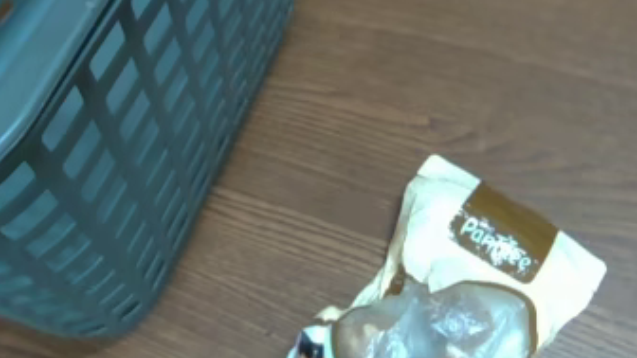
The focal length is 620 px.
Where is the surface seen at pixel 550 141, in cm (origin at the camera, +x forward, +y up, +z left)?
(50.7, 3.1, -19.4)

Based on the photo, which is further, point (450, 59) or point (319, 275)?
point (450, 59)

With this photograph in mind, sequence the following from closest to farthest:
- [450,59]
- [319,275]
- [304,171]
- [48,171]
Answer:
[48,171] < [319,275] < [304,171] < [450,59]

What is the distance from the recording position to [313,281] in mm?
454

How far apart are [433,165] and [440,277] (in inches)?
3.87

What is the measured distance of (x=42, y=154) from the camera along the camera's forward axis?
0.237 meters

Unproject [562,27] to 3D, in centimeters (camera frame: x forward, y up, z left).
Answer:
(57.0, 14.1, -22.8)

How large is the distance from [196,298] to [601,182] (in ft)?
1.081

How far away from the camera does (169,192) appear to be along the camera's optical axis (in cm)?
37.0

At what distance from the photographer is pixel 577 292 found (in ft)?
1.415

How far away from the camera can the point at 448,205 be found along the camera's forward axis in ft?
1.466

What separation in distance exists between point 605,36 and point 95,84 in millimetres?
478

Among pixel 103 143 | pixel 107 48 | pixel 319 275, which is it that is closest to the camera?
pixel 103 143

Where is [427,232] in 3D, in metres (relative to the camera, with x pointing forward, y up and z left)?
(0.437, -0.038, -0.078)

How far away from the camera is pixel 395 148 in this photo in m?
0.510

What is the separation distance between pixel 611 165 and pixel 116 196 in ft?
1.264

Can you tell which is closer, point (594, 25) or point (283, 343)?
point (283, 343)

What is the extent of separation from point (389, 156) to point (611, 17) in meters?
0.264

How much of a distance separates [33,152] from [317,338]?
0.225m

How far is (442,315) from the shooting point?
15.84 inches

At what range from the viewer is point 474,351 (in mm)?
394

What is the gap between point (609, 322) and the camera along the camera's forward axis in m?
0.427

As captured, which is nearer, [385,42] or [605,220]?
[605,220]
